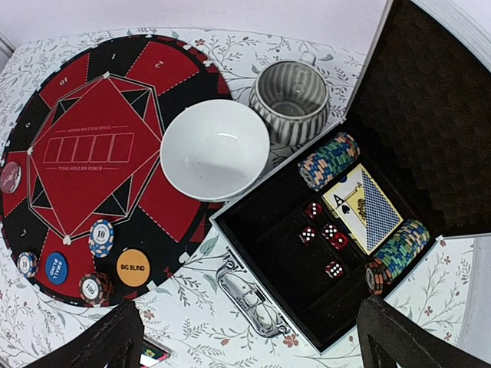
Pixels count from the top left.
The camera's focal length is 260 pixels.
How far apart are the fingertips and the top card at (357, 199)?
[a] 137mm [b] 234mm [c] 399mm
[b]
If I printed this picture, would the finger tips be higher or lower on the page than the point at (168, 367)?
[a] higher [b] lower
[a]
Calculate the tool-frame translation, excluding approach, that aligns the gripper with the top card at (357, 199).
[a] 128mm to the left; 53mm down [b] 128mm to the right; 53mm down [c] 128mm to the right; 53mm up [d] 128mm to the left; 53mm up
[b]
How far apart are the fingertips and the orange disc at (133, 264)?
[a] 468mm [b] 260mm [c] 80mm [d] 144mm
[b]
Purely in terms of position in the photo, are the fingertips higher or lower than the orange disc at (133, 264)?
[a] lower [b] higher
[a]
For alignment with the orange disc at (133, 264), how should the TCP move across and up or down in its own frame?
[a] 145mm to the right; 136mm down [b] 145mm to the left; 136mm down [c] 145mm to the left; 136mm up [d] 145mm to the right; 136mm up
[b]
